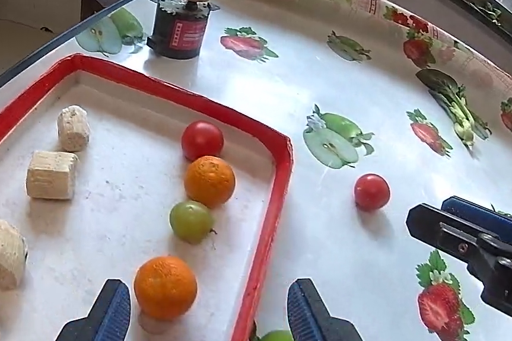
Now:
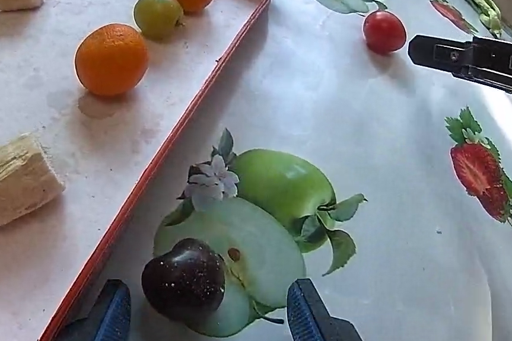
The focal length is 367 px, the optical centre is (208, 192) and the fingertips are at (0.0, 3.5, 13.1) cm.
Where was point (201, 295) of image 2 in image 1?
out of view
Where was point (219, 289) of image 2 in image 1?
out of view
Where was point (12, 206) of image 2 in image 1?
out of view
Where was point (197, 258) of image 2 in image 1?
out of view
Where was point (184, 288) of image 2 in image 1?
out of view
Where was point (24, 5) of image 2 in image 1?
[58, 198]
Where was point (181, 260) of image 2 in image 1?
out of view
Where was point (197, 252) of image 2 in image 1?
out of view
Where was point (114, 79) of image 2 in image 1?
[170, 308]
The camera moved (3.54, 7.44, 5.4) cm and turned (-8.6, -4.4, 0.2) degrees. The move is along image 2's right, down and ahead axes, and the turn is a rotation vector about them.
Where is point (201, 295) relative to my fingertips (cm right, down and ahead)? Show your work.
In image 1: out of view, so can't triangulate
Depth by eye ≈ 11.3 cm
Right of the camera = (x − centre x) × depth ÷ focal length = (201 − 208) × 11.3 ÷ 367 = -0.2 cm
Down from the camera = (y − centre y) × depth ÷ focal length = (295 − 192) × 11.3 ÷ 367 = 3.2 cm
Offset = (right, down, depth) − fingertips = (-0.2, 3.2, 11.3) − (0.0, 3.5, 13.1) = (-0.2, -0.3, -1.8) cm
Would the fingertips close on that exact spot? yes
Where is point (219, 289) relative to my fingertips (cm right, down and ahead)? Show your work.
In image 1: out of view, so can't triangulate
Depth by eye ≈ 11.7 cm
Right of the camera = (x − centre x) × depth ÷ focal length = (219 − 208) × 11.7 ÷ 367 = 0.4 cm
Down from the camera = (y − centre y) × depth ÷ focal length = (289 − 192) × 11.7 ÷ 367 = 3.1 cm
Offset = (right, down, depth) − fingertips = (0.4, 3.1, 11.7) − (0.0, 3.5, 13.1) = (0.4, -0.4, -1.4) cm
Would the fingertips close on that exact spot? yes
